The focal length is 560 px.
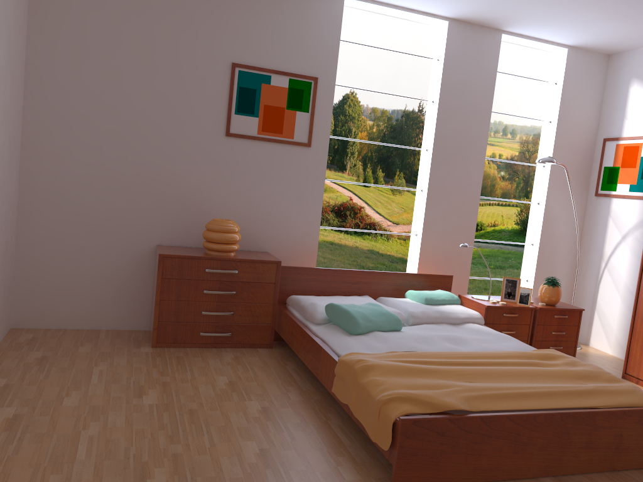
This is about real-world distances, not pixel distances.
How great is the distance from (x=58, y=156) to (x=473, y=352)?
2.88 meters

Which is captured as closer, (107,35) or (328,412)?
(328,412)

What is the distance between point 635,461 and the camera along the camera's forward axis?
8.54 ft

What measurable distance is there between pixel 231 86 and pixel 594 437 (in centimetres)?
308

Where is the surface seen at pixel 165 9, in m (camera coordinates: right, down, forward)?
(-1.05, -1.56, 3.76)

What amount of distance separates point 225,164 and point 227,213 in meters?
0.35

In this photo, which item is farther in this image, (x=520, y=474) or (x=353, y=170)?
(x=353, y=170)

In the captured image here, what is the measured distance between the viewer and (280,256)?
424 centimetres

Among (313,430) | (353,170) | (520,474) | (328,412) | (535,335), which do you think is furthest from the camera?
(353,170)

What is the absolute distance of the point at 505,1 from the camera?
12.9 feet

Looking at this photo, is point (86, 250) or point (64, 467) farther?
point (86, 250)

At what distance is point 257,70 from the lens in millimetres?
3998

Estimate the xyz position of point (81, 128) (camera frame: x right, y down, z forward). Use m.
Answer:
(-1.59, -0.74, 3.69)

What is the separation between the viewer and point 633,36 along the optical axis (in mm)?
4406

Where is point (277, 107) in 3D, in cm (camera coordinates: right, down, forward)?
(-32, -98, 409)

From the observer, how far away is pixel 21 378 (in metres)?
2.90

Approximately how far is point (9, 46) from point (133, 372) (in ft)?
6.39

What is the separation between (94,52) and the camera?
3.66 metres

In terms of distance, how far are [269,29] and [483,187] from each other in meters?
3.75

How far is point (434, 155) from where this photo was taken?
455cm

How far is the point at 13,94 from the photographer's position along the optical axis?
328 centimetres

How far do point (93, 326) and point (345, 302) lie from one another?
1.76 m

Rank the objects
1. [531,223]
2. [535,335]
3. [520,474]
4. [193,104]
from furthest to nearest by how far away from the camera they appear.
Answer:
[531,223], [535,335], [193,104], [520,474]
